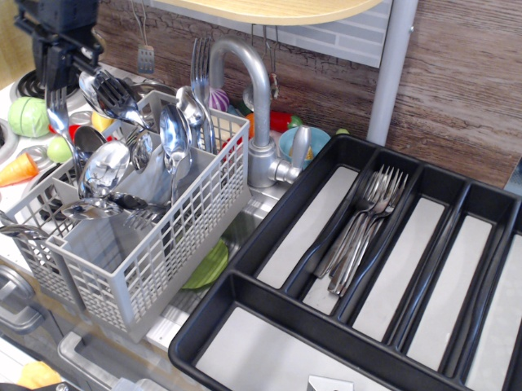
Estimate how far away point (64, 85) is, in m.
0.48
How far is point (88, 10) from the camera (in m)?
0.45
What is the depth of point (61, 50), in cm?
44.7
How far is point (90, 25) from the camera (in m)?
0.46
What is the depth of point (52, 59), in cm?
45.6
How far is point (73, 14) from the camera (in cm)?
44.0
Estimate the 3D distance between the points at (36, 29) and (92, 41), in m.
0.06
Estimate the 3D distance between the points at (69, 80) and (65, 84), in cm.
0.6
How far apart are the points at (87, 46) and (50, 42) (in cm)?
5.2
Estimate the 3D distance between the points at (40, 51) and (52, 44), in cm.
1.3
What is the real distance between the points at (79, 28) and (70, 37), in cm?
2.0
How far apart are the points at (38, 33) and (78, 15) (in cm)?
4.3
